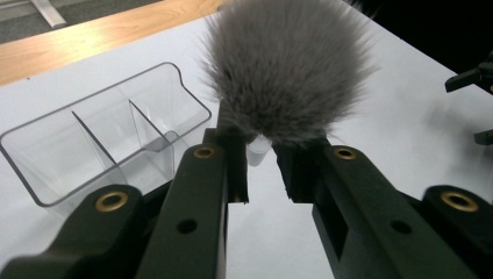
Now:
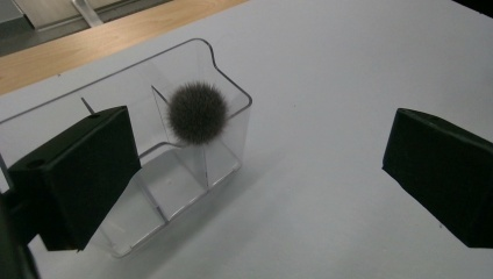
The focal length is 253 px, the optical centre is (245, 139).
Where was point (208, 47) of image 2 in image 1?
[177, 69]
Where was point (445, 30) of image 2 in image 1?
[374, 53]
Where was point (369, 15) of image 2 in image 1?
hidden
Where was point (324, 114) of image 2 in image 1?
hidden
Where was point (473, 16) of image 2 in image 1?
[395, 42]
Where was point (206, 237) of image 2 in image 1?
hidden
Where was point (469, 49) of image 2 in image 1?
[389, 70]
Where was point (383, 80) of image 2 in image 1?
hidden
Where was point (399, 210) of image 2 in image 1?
hidden
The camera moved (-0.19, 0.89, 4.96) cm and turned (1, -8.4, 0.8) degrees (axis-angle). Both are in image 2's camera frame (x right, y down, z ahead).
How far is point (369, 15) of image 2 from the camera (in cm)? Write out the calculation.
In image 1: hidden, so can't triangulate
Depth by eye ≈ 39.7 cm
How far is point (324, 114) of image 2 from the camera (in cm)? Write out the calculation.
In image 1: hidden, so can't triangulate
Depth by eye ≈ 27.6 cm
